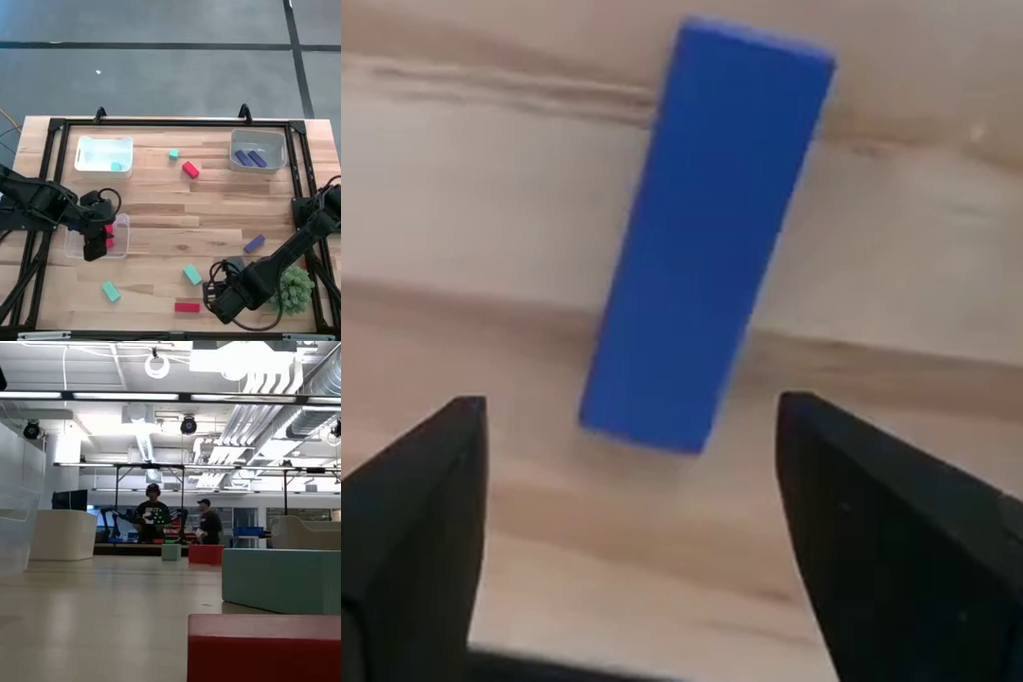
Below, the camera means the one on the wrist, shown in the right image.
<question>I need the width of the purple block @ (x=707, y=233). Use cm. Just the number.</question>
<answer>2.6</answer>
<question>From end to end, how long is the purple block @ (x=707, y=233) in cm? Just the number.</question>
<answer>8.1</answer>
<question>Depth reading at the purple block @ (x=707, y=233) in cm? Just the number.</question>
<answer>14.8</answer>
